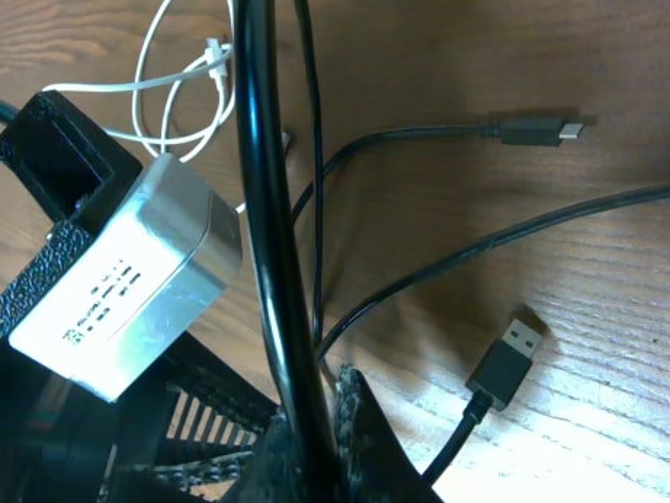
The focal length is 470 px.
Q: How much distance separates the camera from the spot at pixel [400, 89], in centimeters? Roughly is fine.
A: 21 centimeters
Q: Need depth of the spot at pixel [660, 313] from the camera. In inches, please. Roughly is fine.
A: 6 inches
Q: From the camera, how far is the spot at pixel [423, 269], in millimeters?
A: 202 millimeters
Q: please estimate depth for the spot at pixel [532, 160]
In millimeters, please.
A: 177 millimeters
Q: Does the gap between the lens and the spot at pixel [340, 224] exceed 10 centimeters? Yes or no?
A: yes
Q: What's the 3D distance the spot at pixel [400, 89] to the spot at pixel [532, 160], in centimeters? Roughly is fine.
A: 7 centimeters
